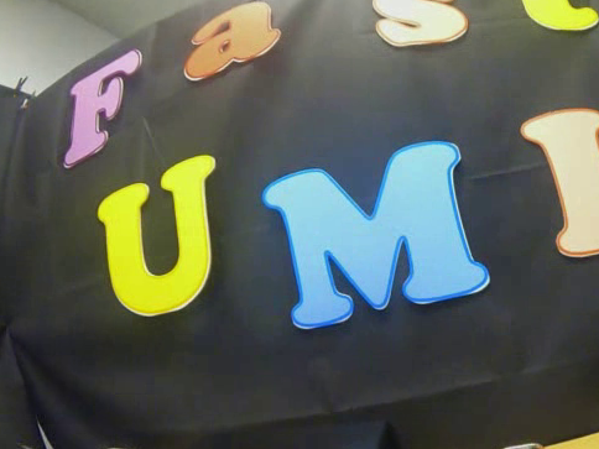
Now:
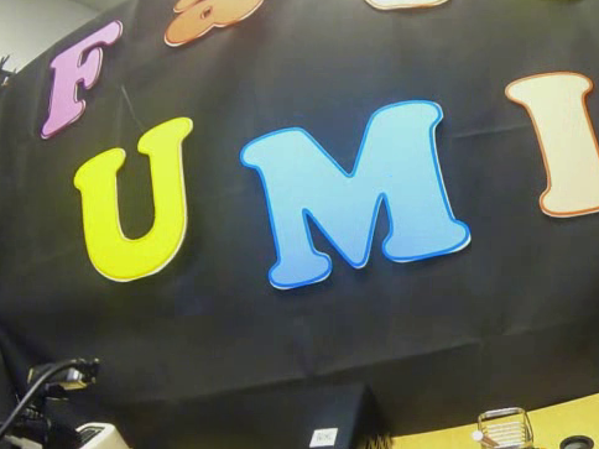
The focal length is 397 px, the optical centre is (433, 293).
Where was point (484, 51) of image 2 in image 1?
[498, 88]
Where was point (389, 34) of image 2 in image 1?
[405, 71]
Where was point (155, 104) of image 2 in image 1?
[177, 140]
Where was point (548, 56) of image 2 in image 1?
[561, 91]
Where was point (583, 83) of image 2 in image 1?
[597, 119]
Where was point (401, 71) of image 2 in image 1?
[418, 110]
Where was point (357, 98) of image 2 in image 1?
[375, 138]
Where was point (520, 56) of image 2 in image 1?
[534, 92]
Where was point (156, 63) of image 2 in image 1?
[177, 97]
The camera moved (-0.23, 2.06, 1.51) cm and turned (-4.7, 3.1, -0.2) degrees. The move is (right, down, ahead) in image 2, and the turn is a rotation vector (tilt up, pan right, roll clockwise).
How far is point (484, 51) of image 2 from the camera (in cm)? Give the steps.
In image 1: (498, 88)
Lens distortion: too large to triangulate
Depth ≈ 57.7 cm
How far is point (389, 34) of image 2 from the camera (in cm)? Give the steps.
In image 1: (405, 71)
Lens distortion: too large to triangulate
Depth ≈ 55.8 cm
